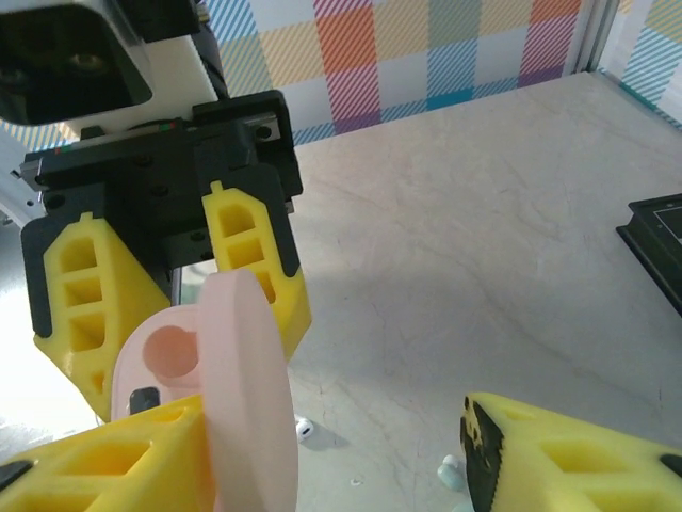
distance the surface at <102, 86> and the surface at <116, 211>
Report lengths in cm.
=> Measured point to point, the surface at <102, 86> and the surface at <116, 211> are 5.0 cm apart.
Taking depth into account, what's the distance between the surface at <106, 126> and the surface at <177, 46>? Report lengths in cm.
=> distance from the surface at <106, 126> to the surface at <177, 46> is roughly 4.1 cm
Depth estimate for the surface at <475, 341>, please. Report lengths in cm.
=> In camera coordinates, the surface at <475, 341> has a depth of 43.1 cm.
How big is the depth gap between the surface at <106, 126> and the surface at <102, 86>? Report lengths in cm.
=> Seen from the camera, the surface at <106, 126> lies further off than the surface at <102, 86> by about 4.5 cm.
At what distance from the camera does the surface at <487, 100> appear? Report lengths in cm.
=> The distance from the camera to the surface at <487, 100> is 69.7 cm.
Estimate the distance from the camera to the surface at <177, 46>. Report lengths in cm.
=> Measured from the camera, the surface at <177, 46> is 13.1 cm away.
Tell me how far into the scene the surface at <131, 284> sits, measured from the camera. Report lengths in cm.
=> The estimated depth of the surface at <131, 284> from the camera is 13.5 cm.
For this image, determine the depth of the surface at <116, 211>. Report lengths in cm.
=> The distance from the camera to the surface at <116, 211> comes out to 14.1 cm.
